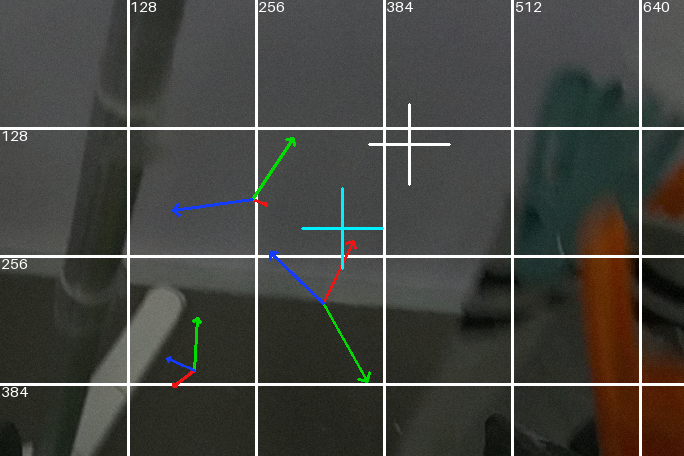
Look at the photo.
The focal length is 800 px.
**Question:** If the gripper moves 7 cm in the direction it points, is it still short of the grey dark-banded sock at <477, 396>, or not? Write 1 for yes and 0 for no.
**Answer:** 1

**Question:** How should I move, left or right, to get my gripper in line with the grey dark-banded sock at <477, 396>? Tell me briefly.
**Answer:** Right.

